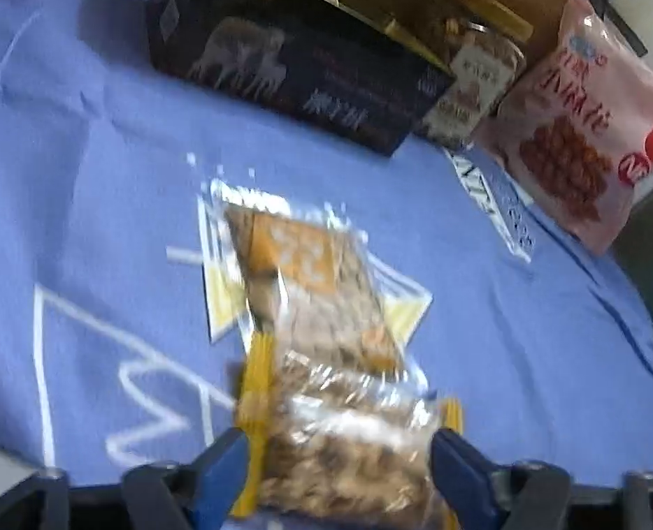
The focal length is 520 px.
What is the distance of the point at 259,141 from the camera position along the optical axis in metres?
0.284

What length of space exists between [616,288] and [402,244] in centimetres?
40.0

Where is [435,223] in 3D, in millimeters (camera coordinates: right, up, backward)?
(74, 29, -351)

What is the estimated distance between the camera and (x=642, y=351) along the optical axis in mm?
488

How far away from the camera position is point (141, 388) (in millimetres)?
146

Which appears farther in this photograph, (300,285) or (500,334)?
(500,334)

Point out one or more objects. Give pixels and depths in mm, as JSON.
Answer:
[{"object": "snack packet", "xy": [346, 460], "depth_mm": 147}, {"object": "orange-labelled snack bag", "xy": [310, 278], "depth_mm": 209}, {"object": "pink snack pouch", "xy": [593, 133], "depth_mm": 503}, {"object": "jar", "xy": [475, 84], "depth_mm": 449}, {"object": "black box", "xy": [293, 63], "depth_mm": 306}]

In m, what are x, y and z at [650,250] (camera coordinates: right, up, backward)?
(0.474, 0.033, -0.660)

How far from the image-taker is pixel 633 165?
0.499 metres

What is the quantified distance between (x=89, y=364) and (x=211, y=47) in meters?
0.208

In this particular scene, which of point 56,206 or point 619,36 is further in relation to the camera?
point 619,36

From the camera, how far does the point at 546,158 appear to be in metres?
0.537

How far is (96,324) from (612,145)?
54.0cm

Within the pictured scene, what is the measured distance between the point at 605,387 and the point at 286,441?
0.326 metres

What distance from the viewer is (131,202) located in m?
0.191

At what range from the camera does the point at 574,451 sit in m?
0.274

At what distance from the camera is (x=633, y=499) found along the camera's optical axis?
7.3cm

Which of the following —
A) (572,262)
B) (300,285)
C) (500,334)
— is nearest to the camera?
(300,285)
